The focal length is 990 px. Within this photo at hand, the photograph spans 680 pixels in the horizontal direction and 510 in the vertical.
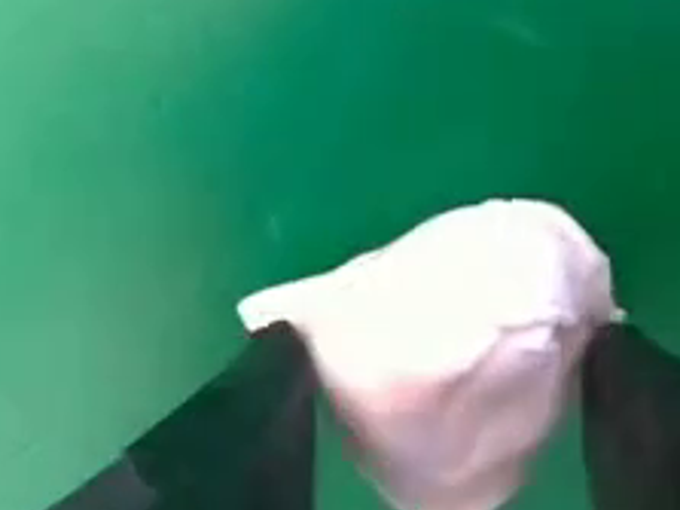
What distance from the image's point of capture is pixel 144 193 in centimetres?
11.8

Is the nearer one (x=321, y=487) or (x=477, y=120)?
(x=477, y=120)

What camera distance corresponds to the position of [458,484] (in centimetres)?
10.4

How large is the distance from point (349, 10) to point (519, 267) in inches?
1.32

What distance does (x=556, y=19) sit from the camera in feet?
0.350

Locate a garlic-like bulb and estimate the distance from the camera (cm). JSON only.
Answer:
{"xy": [440, 355], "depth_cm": 10.0}

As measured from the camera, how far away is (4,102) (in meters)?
0.115

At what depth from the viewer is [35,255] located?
0.122 m

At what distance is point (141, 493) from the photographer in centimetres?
7.0

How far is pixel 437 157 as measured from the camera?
0.373 ft

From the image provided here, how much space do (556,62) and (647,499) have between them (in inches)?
1.90

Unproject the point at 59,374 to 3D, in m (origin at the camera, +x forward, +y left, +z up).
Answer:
(0.129, 0.036, -0.015)

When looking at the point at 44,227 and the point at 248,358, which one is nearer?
the point at 248,358

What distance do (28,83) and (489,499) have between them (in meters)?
0.069

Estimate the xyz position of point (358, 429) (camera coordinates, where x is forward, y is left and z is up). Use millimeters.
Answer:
(105, -2, -18)

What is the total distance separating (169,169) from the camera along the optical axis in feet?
0.383

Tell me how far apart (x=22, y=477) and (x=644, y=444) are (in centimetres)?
8.7
